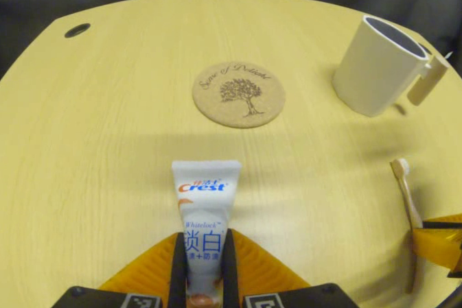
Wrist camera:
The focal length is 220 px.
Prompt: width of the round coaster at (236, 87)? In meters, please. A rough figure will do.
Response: Close to 0.09 m.

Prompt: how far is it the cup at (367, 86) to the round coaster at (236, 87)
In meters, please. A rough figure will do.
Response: About 0.14 m, straight-line.

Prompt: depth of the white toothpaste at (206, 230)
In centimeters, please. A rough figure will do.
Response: About 11 cm from the camera.

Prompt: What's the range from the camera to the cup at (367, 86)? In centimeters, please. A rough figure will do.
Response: Somewhere near 18 cm.

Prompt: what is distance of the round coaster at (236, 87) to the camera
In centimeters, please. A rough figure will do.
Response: It's about 21 cm away.

